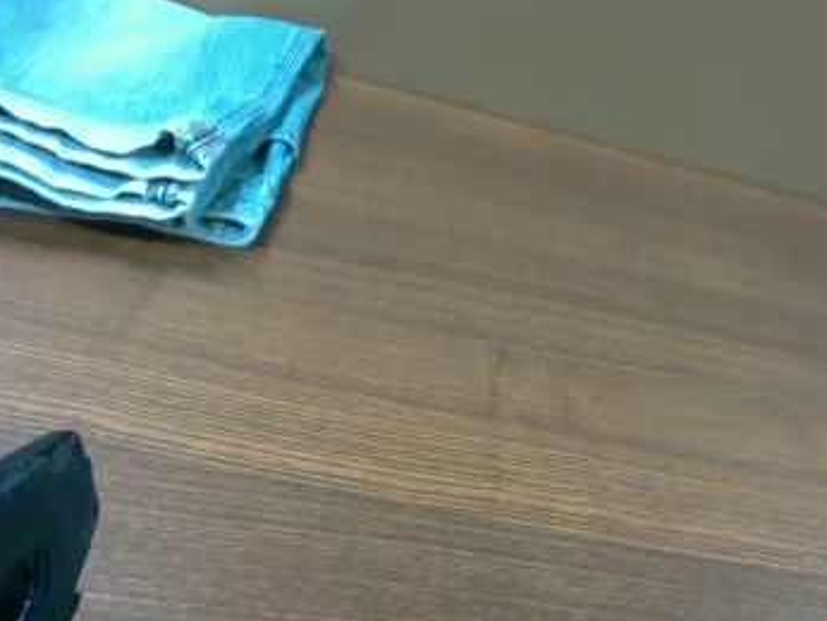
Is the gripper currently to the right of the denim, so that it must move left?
Yep
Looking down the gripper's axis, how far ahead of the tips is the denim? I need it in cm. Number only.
25.6
